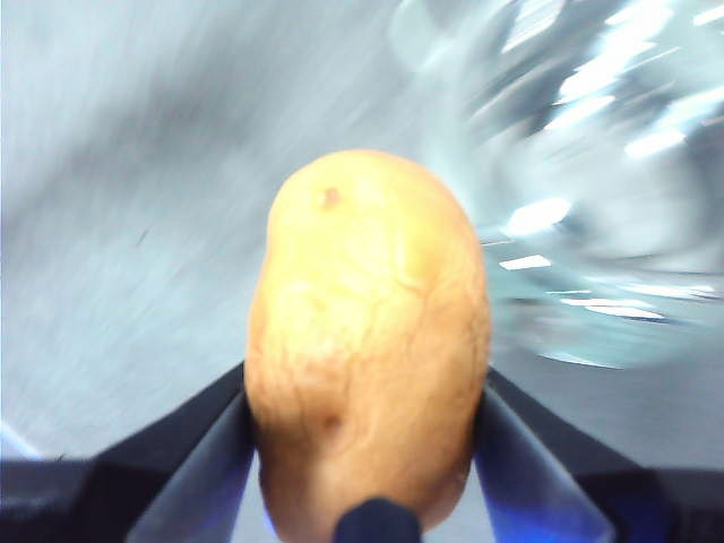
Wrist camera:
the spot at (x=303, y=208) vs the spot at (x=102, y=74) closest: the spot at (x=303, y=208)
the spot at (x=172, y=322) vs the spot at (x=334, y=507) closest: the spot at (x=334, y=507)
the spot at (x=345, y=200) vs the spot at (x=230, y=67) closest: the spot at (x=345, y=200)
